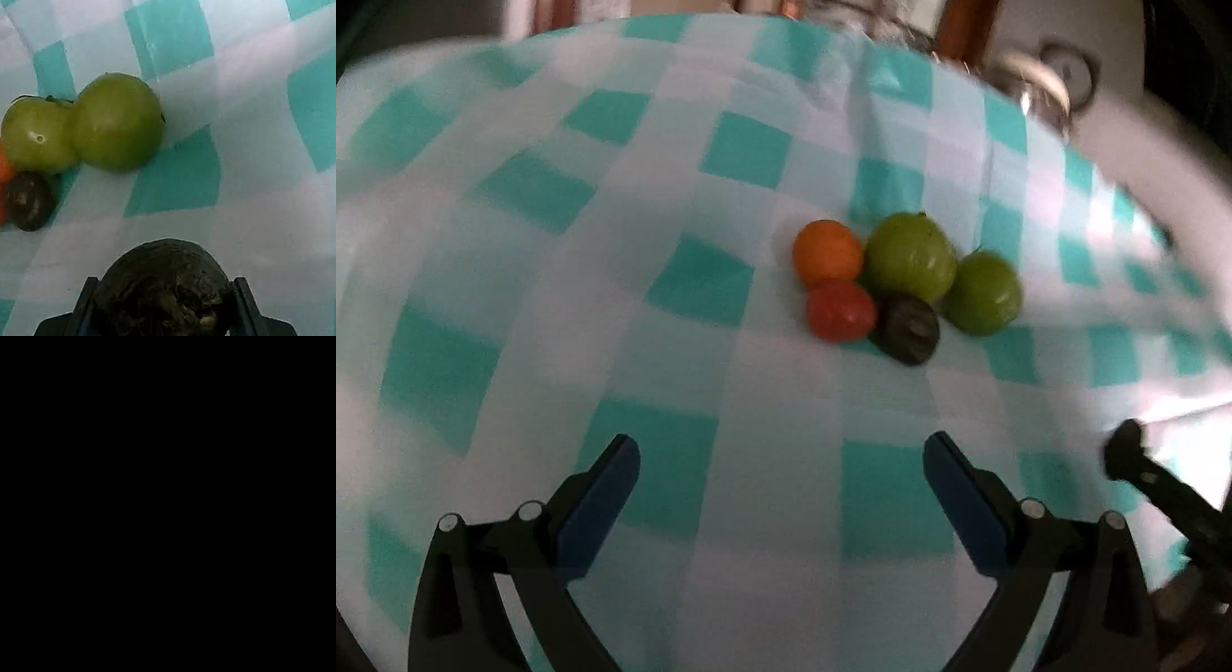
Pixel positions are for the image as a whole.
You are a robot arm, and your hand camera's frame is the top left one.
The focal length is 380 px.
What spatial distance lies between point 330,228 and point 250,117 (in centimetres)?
7.5

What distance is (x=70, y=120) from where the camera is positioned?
0.753ft

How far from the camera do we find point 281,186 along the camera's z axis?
16.7cm

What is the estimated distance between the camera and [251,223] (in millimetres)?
166

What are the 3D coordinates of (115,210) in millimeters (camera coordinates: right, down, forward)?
(-31, 25, 217)

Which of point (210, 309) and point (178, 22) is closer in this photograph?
point (210, 309)

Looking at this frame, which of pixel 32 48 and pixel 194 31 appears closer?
pixel 194 31

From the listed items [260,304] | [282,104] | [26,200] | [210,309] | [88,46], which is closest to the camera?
[210,309]

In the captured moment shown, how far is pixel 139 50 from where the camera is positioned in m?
0.262

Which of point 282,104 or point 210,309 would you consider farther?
point 282,104

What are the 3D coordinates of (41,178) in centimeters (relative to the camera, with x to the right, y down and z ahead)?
(-8.3, 0.6, 23.9)

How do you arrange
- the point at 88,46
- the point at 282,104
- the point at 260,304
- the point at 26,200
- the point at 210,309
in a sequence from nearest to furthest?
the point at 210,309 → the point at 260,304 → the point at 282,104 → the point at 26,200 → the point at 88,46

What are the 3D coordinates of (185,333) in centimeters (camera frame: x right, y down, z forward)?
(0.5, 4.3, 9.2)

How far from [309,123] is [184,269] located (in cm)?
9.2

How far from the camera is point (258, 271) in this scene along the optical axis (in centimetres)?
14.8

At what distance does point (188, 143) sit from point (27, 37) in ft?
0.596

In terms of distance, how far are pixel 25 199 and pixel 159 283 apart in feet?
0.522

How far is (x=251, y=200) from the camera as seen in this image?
175 mm

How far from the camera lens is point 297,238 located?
0.149 m

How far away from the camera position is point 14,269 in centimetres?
21.7

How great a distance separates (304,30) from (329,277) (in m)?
0.139

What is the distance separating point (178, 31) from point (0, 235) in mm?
191

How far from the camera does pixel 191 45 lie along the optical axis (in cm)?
24.8
